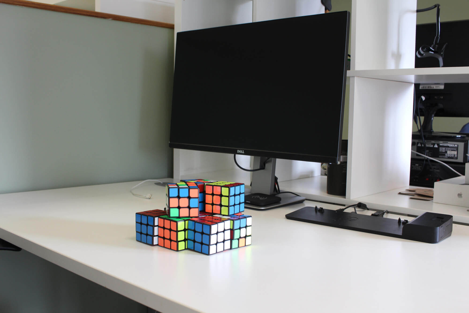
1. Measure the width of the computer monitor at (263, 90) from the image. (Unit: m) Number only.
0.45
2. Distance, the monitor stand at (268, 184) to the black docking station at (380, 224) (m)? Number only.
0.38
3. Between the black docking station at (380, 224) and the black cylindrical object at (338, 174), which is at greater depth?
black cylindrical object
